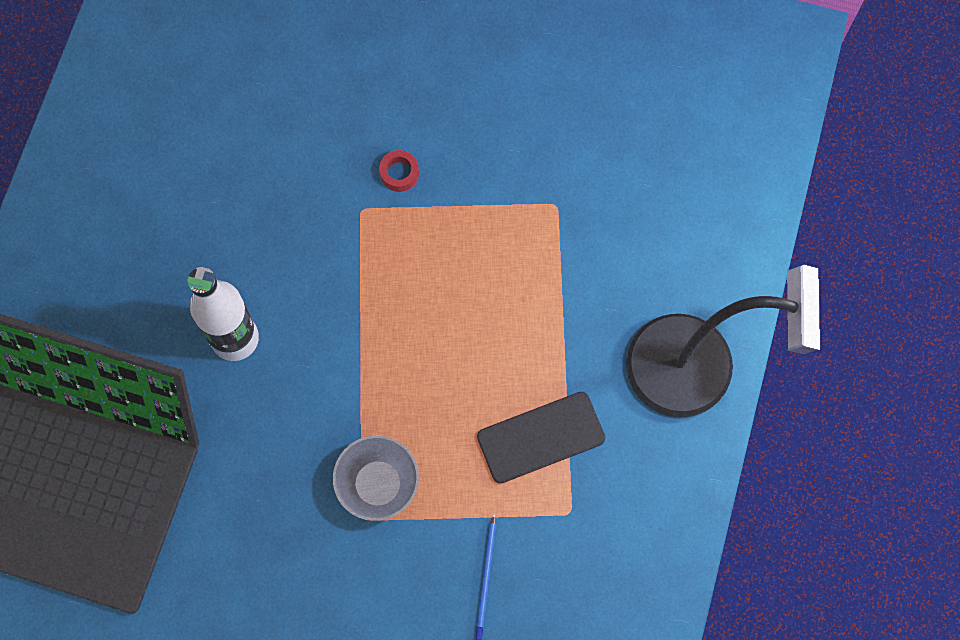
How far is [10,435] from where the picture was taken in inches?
70.06

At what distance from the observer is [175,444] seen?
5.833 ft

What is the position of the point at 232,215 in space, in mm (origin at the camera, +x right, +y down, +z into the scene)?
(-316, -133, 1875)

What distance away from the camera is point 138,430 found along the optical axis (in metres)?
1.78

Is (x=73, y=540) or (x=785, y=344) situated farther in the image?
(x=785, y=344)

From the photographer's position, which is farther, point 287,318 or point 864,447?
point 864,447

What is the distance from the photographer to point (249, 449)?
5.868 feet

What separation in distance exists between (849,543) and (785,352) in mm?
348

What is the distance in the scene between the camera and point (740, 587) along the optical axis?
2.48 m

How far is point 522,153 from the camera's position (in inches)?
74.82

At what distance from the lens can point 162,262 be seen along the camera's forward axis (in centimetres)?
185.7

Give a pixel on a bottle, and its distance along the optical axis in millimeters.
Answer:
(222,316), 1672 millimeters

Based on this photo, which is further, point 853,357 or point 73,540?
point 853,357

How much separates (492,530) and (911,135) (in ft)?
4.51

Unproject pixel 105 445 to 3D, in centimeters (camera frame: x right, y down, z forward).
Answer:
(-45.3, 15.2, 177.6)

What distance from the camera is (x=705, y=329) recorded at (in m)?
1.64

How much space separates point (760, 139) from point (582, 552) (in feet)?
1.92

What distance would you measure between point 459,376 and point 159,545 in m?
0.41
